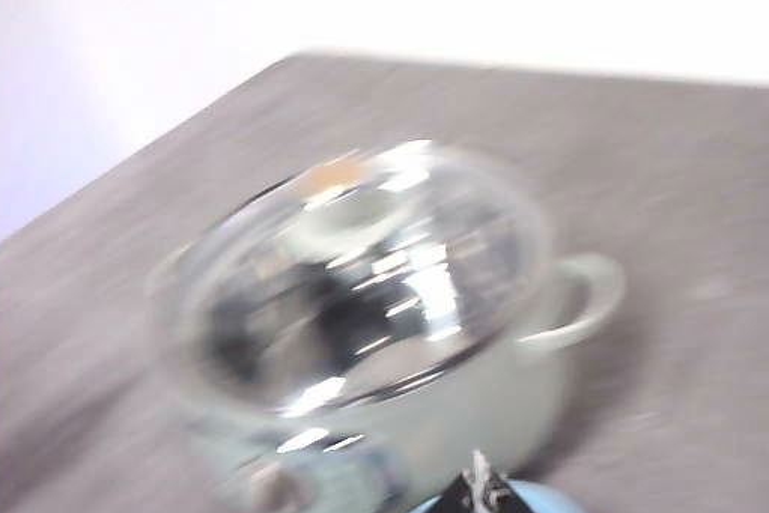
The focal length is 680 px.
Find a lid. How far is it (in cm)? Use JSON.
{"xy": [358, 277], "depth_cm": 51.1}
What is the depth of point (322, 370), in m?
0.50
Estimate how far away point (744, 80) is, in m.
0.75
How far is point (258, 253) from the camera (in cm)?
46.7
